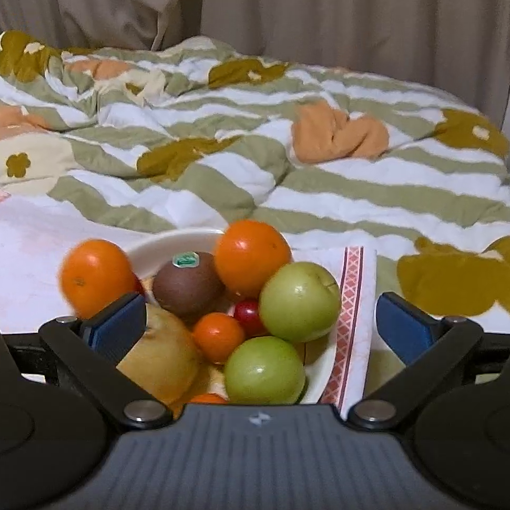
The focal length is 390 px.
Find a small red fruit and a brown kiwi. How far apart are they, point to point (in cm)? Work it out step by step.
Small red fruit: pixel (245, 311), depth ≈ 27.7 cm
Brown kiwi: pixel (187, 287), depth ≈ 28.2 cm
Difference in the image plane ≈ 4.6 cm
Depth difference = 28.2 - 27.7 = 0.5 cm
Straight-line distance = √(difference in the image plane² + depth difference²) = √(4.6² + 0.5²) = 4.6 cm
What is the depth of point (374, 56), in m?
1.241
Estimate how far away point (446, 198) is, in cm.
68.0
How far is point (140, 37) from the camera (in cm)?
134.8
